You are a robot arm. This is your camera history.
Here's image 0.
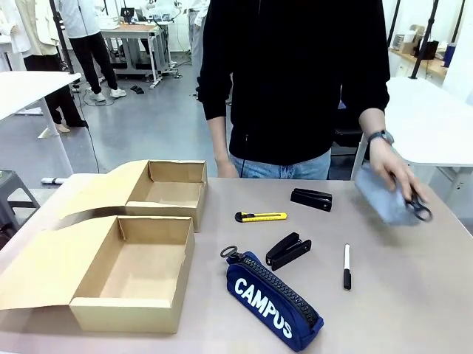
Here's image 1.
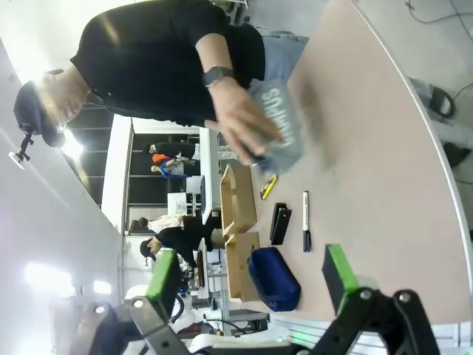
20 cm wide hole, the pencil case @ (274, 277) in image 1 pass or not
yes
